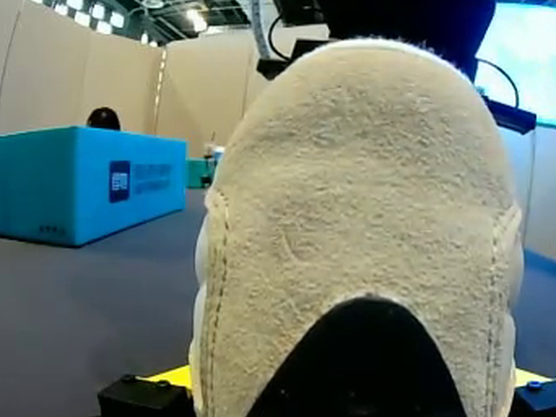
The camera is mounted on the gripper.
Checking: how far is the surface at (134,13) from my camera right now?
4.985 m

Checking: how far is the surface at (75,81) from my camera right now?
2.040 m

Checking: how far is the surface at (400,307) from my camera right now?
0.049 m

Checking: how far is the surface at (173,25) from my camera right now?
5.176 m

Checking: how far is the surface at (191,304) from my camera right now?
0.241 m

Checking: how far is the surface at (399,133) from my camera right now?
0.055 m

